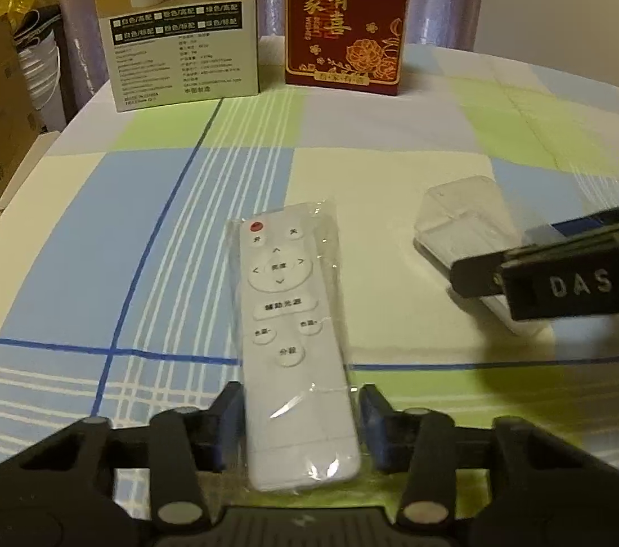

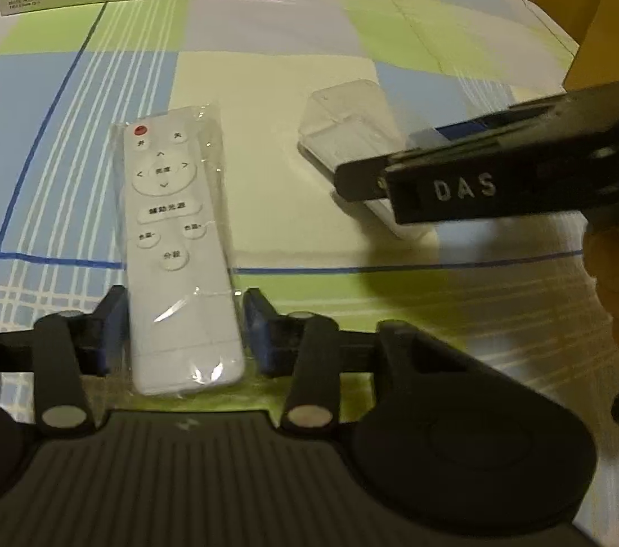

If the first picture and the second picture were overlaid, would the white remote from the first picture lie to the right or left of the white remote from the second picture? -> right
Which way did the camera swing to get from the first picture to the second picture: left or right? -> right
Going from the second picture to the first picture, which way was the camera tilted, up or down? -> up
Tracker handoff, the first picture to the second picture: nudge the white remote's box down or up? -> up
